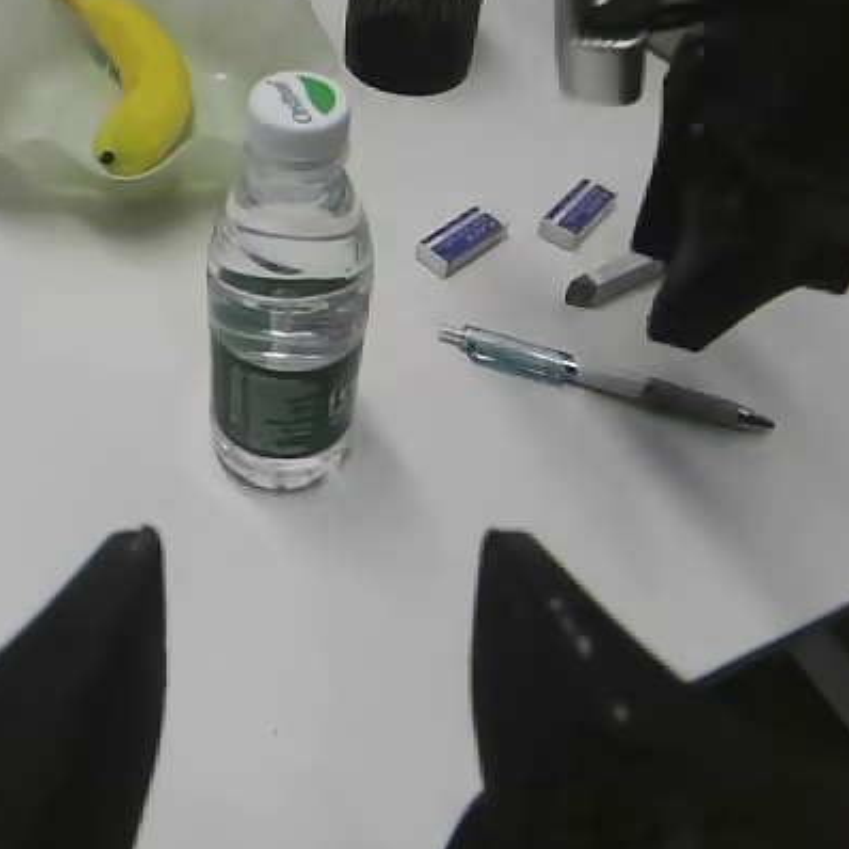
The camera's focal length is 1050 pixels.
Question: If the left and right halves of the photo were swapped, would the banana end up in the left half?
Answer: no

Question: Were the wrist camera rolled upside down about its lens axis, would the eraser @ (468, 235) show up to the right or left of the banana?
Answer: left

